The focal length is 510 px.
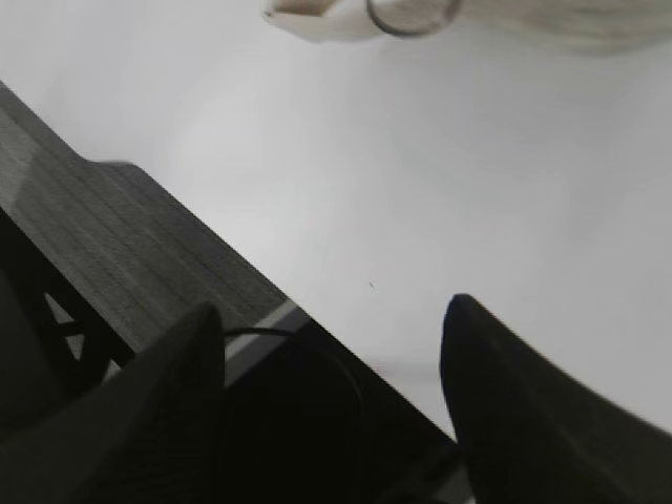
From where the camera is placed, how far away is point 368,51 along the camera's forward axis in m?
0.241

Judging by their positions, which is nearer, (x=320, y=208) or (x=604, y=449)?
(x=604, y=449)

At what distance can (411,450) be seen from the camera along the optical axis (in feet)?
0.761

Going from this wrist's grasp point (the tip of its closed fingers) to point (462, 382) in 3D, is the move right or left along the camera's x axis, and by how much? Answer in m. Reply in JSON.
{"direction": "right", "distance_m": 0.026}

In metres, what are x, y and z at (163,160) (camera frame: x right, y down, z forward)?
(-0.103, -0.043, 0.305)

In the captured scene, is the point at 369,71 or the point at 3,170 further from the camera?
the point at 3,170

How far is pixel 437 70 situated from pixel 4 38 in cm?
33.3

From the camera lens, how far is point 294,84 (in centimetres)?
26.0

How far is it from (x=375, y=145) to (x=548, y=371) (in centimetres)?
16.6

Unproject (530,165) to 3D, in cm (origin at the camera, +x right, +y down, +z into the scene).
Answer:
(7.6, -2.7, 20.5)

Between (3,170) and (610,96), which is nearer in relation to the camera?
(610,96)

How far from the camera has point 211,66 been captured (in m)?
0.287

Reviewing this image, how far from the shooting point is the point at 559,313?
0.202 metres

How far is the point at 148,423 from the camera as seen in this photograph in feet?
0.252

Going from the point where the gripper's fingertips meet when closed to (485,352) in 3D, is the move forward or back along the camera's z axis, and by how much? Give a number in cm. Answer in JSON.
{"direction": "back", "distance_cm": 2.9}

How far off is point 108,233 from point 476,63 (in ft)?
3.363

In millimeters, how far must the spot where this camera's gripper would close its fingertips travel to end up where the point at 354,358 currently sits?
130

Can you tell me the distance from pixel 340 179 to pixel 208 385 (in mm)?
155

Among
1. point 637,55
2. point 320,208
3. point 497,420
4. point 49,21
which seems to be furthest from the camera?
point 49,21

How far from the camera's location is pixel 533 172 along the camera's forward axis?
204 millimetres

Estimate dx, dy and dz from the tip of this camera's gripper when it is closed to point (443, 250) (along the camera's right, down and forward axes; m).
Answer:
(0.047, -0.018, 0.101)

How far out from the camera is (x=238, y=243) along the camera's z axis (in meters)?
0.279

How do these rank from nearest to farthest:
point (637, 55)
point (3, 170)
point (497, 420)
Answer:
1. point (497, 420)
2. point (637, 55)
3. point (3, 170)

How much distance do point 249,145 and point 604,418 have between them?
23.1 cm

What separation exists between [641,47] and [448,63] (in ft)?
0.232

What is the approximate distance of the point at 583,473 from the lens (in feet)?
0.193

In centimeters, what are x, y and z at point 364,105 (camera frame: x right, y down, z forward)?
(1.2, -6.0, 24.1)
